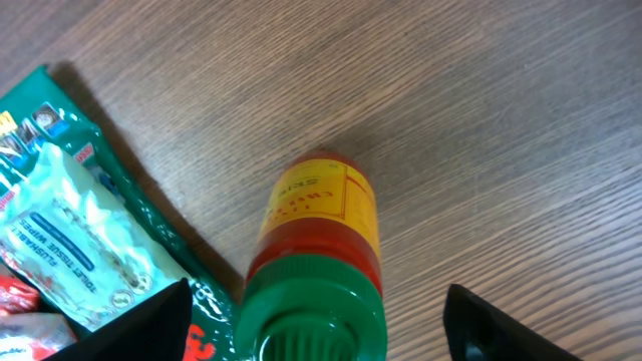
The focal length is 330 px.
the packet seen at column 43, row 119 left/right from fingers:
18.0 cm to the left
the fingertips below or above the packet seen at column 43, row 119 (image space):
below
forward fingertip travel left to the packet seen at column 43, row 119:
13.5 cm
